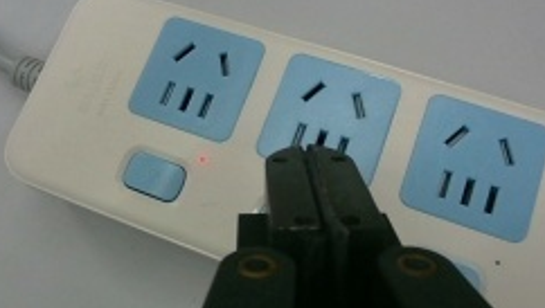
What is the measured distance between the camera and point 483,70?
176mm

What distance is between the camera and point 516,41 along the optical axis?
7.01 inches

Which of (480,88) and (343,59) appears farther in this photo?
(480,88)

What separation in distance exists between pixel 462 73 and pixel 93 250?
0.477ft

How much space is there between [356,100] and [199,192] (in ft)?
0.174

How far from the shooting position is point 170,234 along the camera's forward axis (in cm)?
13.8

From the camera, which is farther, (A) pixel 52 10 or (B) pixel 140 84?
(A) pixel 52 10

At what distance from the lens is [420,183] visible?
5.32 inches

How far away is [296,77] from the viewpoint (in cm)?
14.7

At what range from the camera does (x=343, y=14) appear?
0.611 ft

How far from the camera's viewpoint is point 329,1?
18.8cm

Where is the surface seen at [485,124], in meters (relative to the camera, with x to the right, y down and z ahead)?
(0.060, -0.008, 0.138)

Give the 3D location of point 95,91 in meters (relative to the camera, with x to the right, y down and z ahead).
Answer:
(-0.055, -0.020, 0.152)

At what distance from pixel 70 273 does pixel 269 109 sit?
91 millimetres

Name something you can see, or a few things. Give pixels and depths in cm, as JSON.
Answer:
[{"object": "power strip", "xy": [300, 122], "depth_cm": 14.3}]

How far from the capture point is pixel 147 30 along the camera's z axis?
0.156m

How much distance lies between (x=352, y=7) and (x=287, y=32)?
0.027 meters

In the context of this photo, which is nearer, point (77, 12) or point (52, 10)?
point (77, 12)
